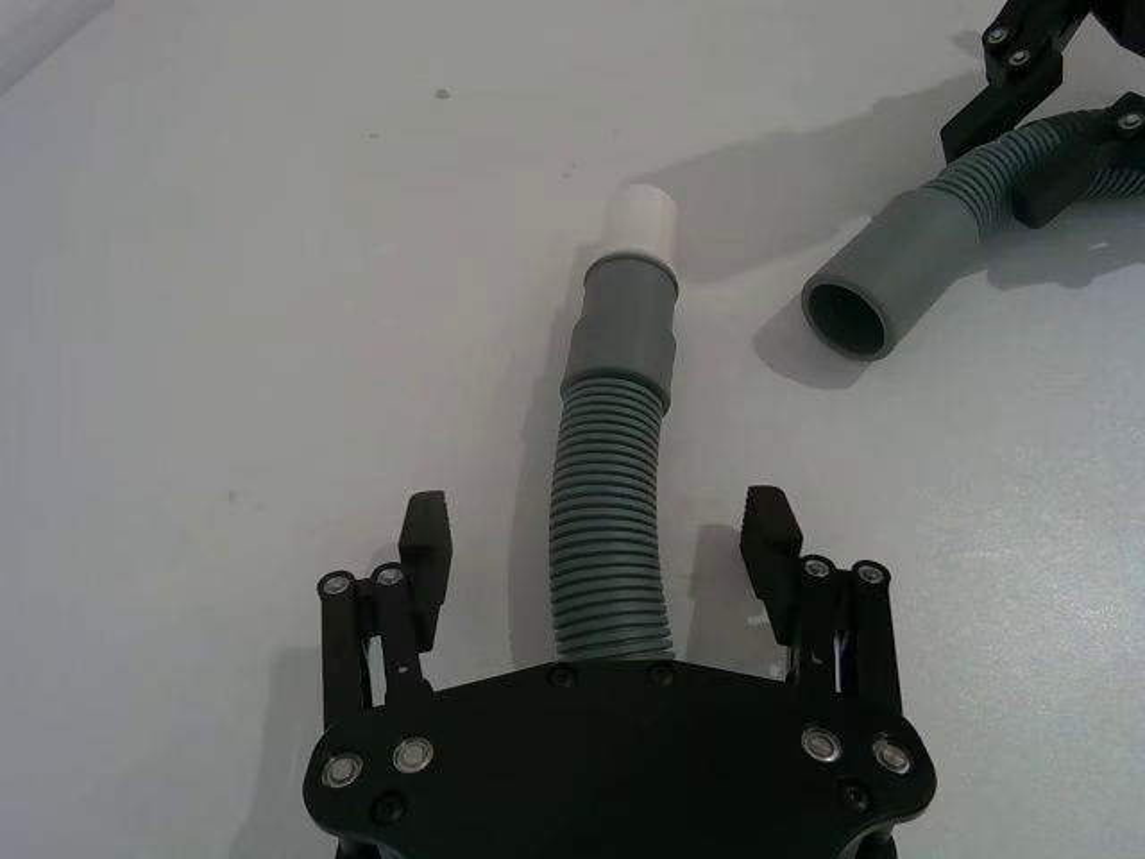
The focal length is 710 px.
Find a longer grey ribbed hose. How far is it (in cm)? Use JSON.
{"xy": [877, 287], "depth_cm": 14.7}
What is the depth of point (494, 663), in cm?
12.6
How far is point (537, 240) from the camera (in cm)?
18.0
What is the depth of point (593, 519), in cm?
13.4
